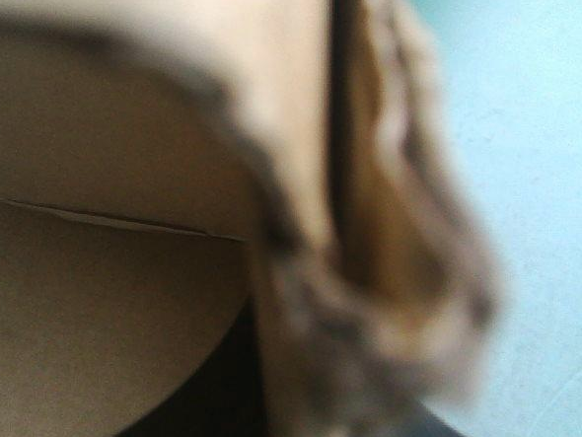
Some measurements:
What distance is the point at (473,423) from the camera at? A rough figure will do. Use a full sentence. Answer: Looking through the camera, the point at (473,423) is about 19 centimetres away.
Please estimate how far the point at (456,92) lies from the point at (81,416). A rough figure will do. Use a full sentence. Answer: The point at (456,92) and the point at (81,416) sit about 23 centimetres from each other.
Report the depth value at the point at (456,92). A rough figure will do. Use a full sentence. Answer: From where the picture was taken, the point at (456,92) is about 26 centimetres away.
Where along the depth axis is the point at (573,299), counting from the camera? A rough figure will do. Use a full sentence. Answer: The estimated depth of the point at (573,299) from the camera is 21 centimetres.
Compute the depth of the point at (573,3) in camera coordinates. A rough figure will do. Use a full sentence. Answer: The camera sees the point at (573,3) at a depth of 31 centimetres.
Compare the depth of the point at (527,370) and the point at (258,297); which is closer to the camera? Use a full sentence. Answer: Looking at the point at (527,370) and the point at (258,297), what sits nearer the lens is the point at (258,297).
